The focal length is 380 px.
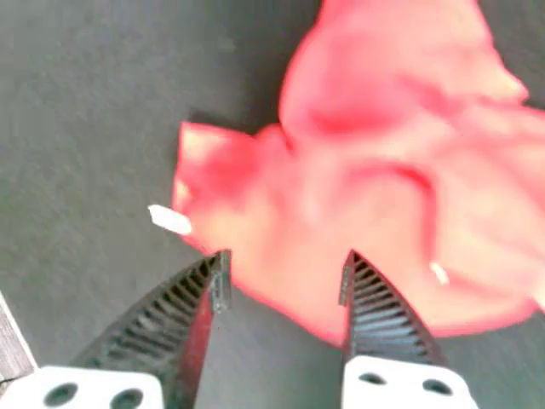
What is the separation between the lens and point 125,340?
8.3 cm

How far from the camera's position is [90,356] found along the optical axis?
0.08 meters

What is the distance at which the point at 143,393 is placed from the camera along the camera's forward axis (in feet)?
0.23

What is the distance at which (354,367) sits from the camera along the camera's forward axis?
76 millimetres

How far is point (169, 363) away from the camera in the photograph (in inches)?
3.11

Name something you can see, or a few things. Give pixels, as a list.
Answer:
- small white tag (171, 220)
- crumpled red shirt (383, 170)

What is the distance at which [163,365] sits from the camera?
0.08 metres

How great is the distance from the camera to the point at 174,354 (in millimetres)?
81
